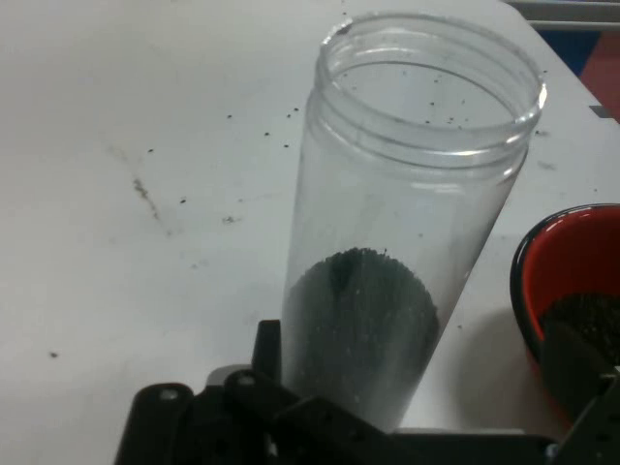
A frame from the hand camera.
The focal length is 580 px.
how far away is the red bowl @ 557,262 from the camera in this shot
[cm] approx. 30.4 centimeters
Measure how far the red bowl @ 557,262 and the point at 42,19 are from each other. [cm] approx. 45.0 centimeters
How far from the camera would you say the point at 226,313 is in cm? approx. 31.2 centimeters
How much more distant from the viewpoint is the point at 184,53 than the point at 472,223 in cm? approx. 32.7 centimeters
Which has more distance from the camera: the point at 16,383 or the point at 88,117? the point at 88,117
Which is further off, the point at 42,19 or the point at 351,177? the point at 42,19
